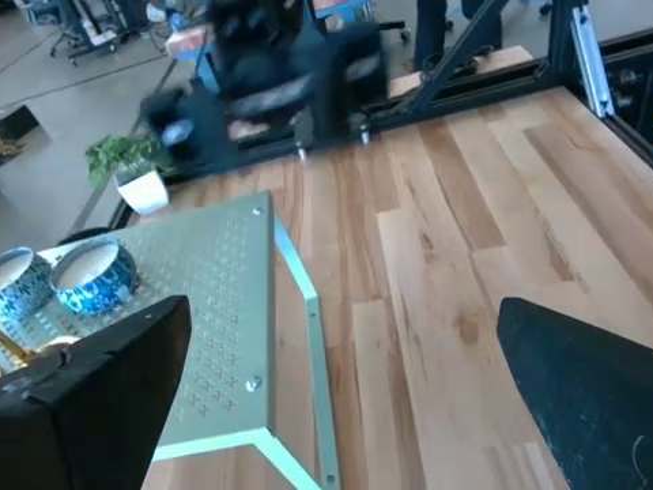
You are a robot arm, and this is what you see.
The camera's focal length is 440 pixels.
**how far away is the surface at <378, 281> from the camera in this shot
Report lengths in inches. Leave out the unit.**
19.6

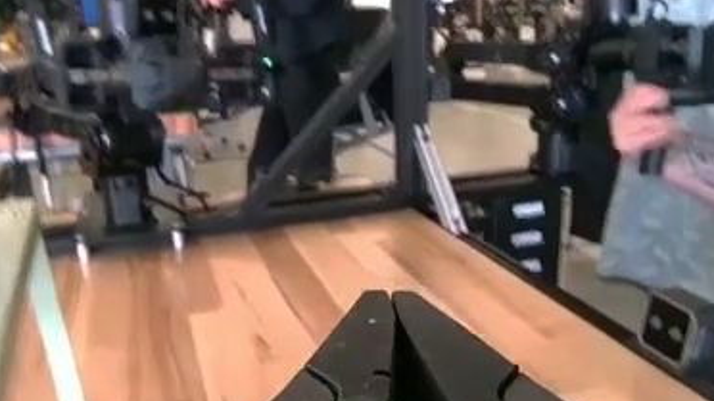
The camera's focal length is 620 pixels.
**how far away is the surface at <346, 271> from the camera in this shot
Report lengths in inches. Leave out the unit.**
25.5

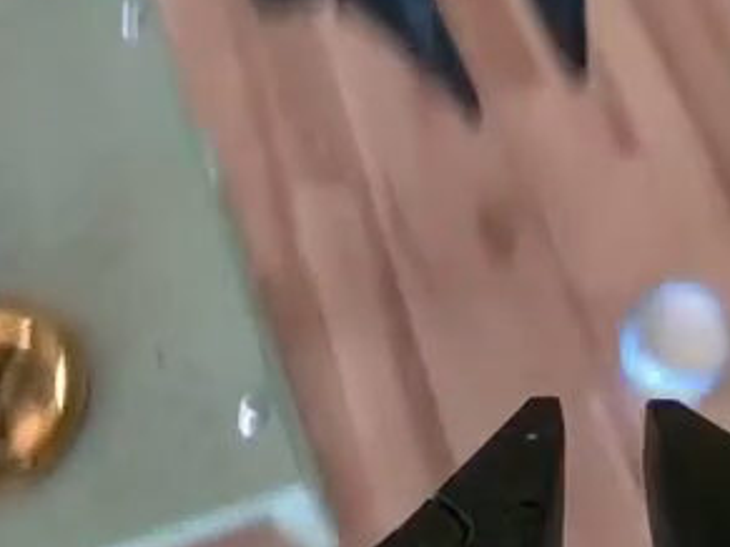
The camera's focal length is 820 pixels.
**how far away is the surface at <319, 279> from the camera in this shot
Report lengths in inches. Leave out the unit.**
18.5

